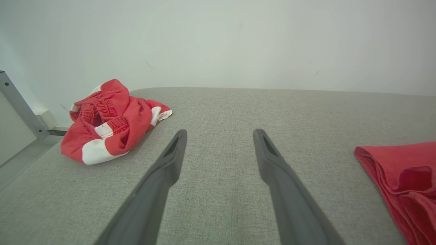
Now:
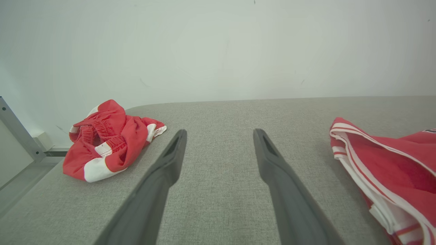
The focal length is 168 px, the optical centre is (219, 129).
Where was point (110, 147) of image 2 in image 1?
[111, 128]
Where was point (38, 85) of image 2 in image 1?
[41, 62]
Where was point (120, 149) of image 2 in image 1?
[121, 131]
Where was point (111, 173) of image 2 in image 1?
[111, 157]
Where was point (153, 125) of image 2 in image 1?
[158, 108]
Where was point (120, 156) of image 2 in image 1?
[122, 139]
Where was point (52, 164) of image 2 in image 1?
[54, 143]
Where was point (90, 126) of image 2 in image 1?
[91, 105]
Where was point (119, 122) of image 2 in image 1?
[122, 103]
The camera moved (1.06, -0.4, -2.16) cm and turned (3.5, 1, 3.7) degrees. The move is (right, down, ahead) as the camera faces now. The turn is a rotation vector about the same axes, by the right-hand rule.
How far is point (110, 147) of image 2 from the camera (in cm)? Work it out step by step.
In image 1: (111, 128)
Lens distortion: small
Without the rotation = (111, 128) rotated by (-3.5, -1, -3.7) degrees = (107, 145)
Disparity in x = 107 - 110 = -3 px, too small to triangulate
Depth by eye ≈ 24.2 cm
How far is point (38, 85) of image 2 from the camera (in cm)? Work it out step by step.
In image 1: (41, 62)
Lens distortion: too large to triangulate
Depth by eye ≈ 64.4 cm
